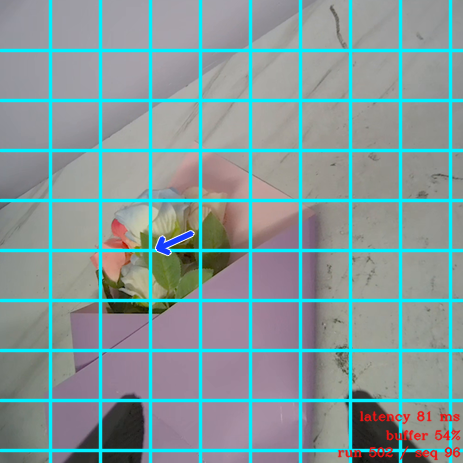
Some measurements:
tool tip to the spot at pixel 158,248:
21.8 centimeters
